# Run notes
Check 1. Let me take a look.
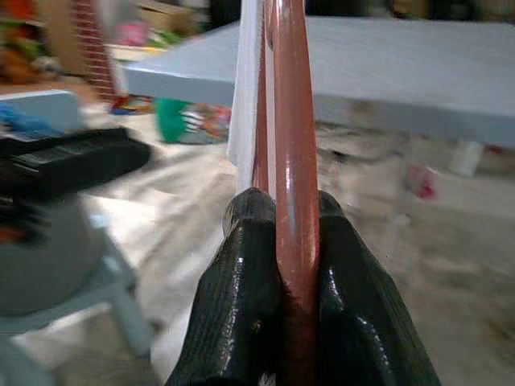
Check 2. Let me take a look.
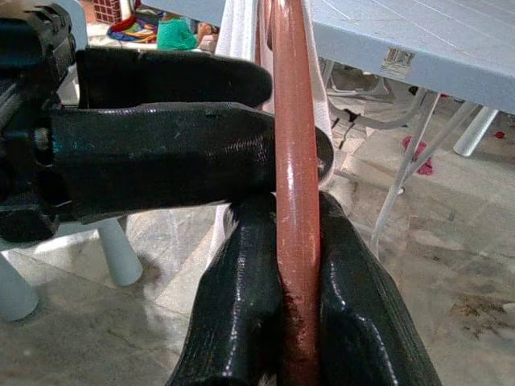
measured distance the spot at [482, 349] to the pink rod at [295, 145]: 1.135 metres.
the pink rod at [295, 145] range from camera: 0.073 metres.
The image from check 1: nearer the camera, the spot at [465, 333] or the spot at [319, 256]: The spot at [319, 256].
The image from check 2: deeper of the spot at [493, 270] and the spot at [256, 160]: The spot at [493, 270].
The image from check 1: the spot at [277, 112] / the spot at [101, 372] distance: 1.028 metres.
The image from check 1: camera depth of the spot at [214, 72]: 0.523 metres.
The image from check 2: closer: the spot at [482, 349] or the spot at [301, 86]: The spot at [301, 86].
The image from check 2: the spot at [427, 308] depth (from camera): 0.975 metres.
